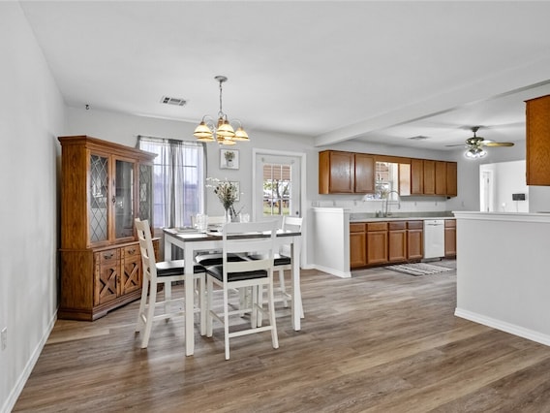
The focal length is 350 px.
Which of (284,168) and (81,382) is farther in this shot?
(284,168)

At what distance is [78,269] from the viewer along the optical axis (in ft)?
11.8

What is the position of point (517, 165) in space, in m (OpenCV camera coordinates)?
(4.92, -0.83, 6.99)

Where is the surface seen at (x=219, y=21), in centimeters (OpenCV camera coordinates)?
(-38, -126, 242)

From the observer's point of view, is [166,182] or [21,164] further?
[166,182]

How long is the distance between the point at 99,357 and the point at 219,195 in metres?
1.65

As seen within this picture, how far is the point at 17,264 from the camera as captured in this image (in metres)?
2.26

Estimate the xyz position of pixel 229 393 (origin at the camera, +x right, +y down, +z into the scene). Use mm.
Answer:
(-284, 1158, 2202)

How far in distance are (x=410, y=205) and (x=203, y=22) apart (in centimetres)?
633

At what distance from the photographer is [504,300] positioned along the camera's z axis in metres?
3.22

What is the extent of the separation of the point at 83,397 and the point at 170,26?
2.47 m

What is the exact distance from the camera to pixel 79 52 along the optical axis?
9.68ft

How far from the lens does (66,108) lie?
447cm

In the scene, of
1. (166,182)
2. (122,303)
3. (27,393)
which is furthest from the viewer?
(166,182)

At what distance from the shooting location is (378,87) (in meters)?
3.72

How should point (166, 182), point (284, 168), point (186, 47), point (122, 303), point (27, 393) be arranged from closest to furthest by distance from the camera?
1. point (27, 393)
2. point (186, 47)
3. point (122, 303)
4. point (166, 182)
5. point (284, 168)

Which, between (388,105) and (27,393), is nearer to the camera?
(27,393)

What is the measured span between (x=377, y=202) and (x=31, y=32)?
6085 mm

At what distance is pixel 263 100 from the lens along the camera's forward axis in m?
4.18

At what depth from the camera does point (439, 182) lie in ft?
24.8

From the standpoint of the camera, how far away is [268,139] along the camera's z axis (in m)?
5.94

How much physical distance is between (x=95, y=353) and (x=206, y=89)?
2.69 m

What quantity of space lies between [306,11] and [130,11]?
114 cm
